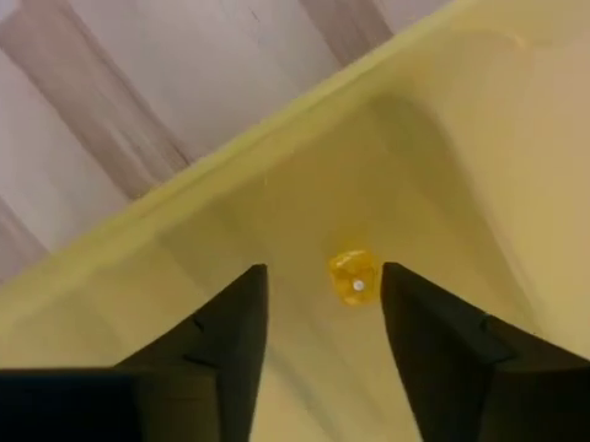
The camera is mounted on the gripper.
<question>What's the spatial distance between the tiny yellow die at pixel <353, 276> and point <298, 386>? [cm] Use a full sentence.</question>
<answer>The distance from the tiny yellow die at pixel <353, 276> to point <298, 386> is 4.6 cm.</answer>
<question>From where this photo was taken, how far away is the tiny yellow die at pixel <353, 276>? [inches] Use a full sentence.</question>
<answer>The z-distance from the camera to the tiny yellow die at pixel <353, 276> is 5.4 in.</answer>
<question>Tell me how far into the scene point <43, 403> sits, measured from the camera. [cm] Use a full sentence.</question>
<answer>Measured from the camera, point <43, 403> is 3.6 cm away.</answer>
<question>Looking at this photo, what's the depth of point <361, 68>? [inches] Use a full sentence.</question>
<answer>From the lens, point <361, 68> is about 5.0 in away.</answer>
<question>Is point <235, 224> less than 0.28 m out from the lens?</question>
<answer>Yes</answer>
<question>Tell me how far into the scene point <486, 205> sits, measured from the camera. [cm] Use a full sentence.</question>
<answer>Seen from the camera, point <486, 205> lies at a depth of 13.7 cm.</answer>
